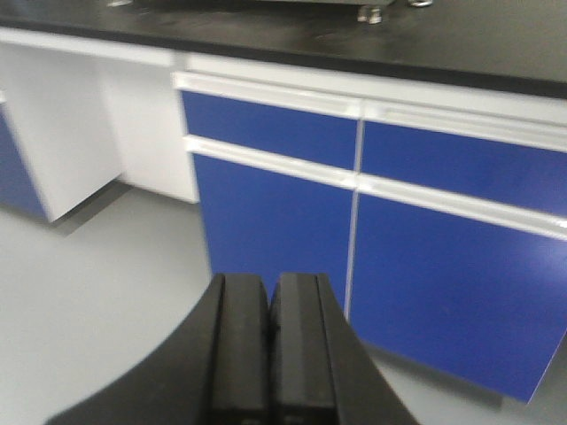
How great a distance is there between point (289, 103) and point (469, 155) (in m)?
0.301

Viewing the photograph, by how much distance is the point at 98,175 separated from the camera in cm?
168.3

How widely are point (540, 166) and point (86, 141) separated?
4.683 feet

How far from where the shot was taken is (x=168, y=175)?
1.675 m

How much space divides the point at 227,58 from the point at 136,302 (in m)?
0.926

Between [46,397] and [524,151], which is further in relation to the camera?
[46,397]

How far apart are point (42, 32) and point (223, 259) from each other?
2.170 ft

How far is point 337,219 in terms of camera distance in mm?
801

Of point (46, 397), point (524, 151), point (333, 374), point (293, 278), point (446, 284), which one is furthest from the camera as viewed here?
point (46, 397)

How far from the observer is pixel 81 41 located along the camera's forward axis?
37.35 inches

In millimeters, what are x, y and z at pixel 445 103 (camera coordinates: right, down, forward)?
(246, -128, 628)

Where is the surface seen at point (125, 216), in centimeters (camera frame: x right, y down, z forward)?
(-58.0, 9.5, 172.9)

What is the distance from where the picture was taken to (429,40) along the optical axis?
71.6 centimetres

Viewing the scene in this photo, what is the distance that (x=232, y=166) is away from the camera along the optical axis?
0.904m

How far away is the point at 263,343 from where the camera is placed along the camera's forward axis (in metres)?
0.090

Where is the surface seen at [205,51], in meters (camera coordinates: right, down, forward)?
(-0.120, -0.251, 0.782)

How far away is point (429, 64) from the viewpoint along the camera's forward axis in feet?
2.033

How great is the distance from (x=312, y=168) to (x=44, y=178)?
3.609 feet

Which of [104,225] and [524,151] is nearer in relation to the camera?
[524,151]

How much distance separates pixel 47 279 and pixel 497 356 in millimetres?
1363

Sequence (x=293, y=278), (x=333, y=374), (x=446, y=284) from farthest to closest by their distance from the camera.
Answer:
1. (x=446, y=284)
2. (x=293, y=278)
3. (x=333, y=374)

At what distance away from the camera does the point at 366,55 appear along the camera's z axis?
665 millimetres

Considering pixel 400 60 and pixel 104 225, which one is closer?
pixel 400 60
